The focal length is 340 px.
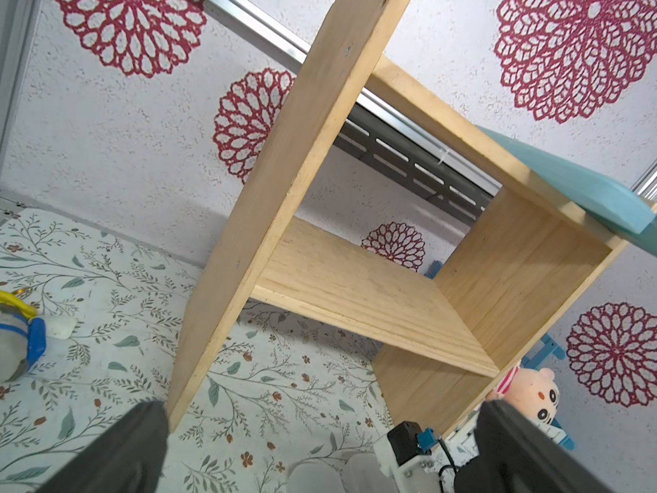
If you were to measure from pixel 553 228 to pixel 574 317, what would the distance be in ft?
1.733

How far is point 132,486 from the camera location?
85 mm

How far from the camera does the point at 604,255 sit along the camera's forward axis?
40.6cm

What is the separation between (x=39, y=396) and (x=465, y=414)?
0.528 metres

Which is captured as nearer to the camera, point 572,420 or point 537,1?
point 537,1

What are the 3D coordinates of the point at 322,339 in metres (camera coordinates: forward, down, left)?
(0.669, 0.166, 0.012)

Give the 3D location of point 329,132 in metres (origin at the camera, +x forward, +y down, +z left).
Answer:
(0.269, -0.086, 0.000)

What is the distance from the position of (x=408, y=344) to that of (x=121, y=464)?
37.8cm

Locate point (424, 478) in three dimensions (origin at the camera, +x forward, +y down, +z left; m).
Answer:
(0.332, 0.203, -0.090)

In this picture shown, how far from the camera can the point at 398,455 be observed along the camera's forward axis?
34.8 cm

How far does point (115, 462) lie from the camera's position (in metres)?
0.078

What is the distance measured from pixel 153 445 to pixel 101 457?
1.7 centimetres

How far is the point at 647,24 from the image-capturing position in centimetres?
59.8

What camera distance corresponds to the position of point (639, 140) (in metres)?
0.719

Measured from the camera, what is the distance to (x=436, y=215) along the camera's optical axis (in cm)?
75.5

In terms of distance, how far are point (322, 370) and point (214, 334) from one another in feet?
1.006

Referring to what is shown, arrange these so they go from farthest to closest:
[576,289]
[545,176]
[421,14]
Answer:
[421,14]
[576,289]
[545,176]

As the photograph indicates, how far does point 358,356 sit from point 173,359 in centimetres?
34.9

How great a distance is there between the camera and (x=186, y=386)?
371 millimetres

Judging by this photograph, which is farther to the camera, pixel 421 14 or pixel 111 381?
pixel 421 14

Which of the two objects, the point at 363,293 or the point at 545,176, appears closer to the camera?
the point at 545,176

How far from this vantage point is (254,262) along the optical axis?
0.312m

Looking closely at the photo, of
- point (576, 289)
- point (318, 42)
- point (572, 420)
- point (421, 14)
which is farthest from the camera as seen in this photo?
point (572, 420)
